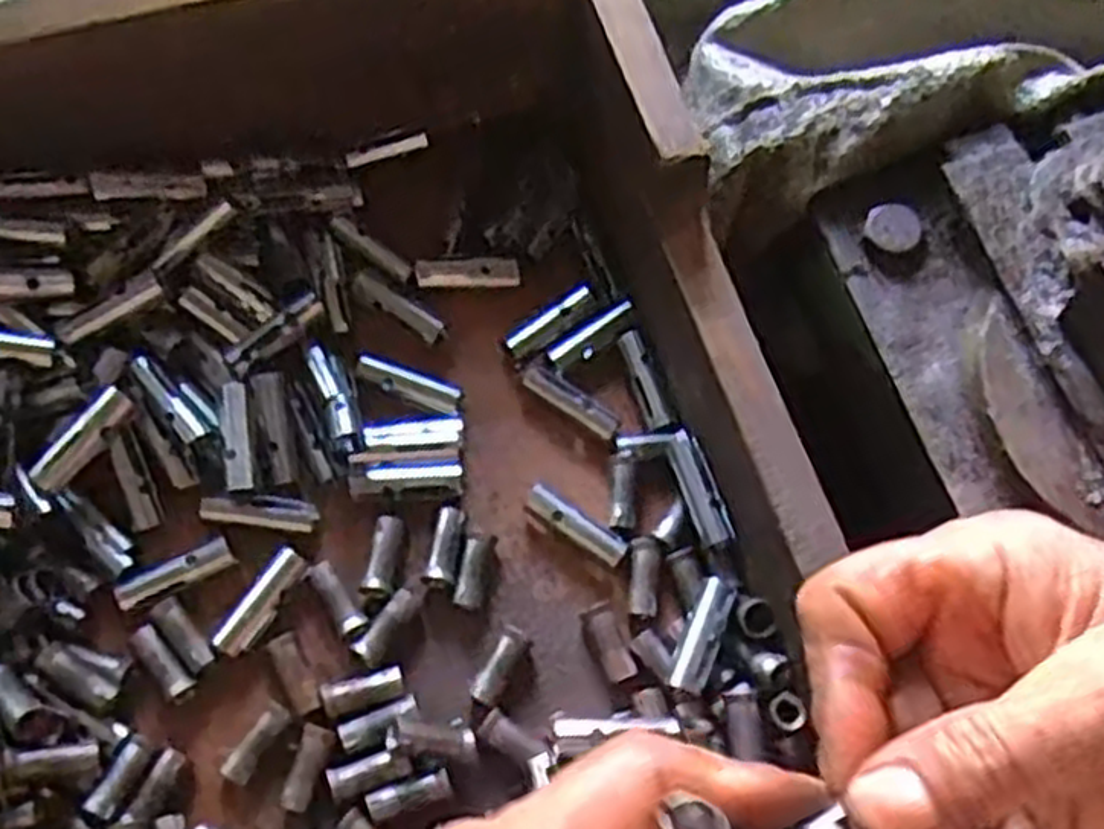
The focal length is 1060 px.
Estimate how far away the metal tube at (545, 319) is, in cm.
37.4
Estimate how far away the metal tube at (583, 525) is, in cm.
35.3
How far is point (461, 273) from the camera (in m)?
0.379
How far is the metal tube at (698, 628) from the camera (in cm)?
33.3
